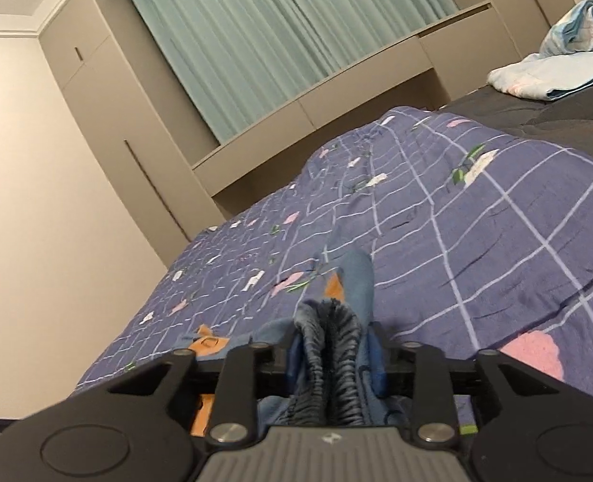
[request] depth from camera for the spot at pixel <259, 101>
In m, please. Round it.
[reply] about 2.12 m
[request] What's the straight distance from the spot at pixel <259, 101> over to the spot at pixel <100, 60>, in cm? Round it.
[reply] about 108 cm
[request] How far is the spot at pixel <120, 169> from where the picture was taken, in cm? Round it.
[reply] about 193 cm
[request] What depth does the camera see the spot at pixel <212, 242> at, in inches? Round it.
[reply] about 45 in
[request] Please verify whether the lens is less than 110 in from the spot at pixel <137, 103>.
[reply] yes
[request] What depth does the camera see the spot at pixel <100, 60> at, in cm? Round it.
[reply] about 169 cm
